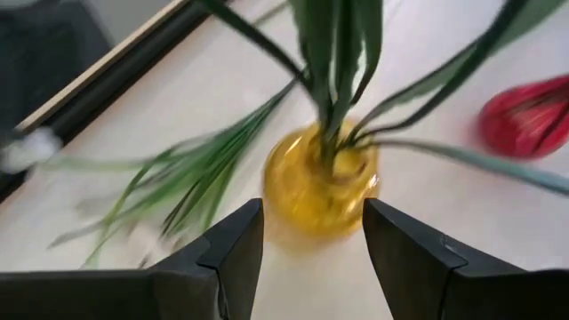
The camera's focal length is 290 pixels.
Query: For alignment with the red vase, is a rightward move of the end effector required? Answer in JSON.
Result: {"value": true}
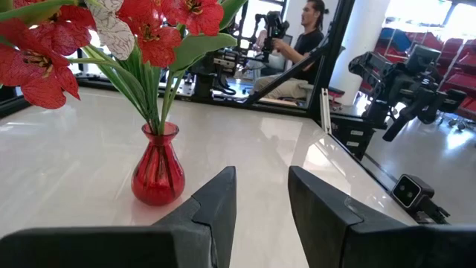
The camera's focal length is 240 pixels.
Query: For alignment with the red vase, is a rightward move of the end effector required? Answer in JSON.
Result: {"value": false}
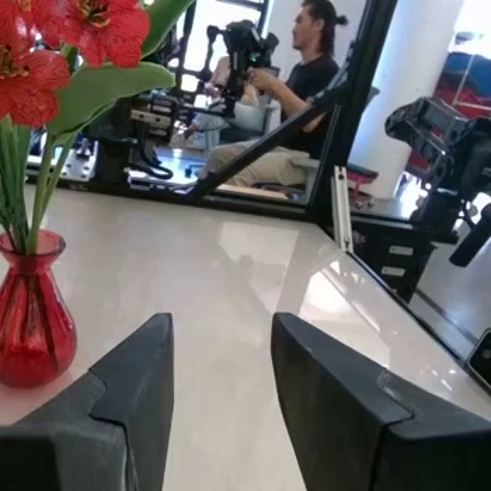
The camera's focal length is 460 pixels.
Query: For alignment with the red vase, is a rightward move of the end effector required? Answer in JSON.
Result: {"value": false}
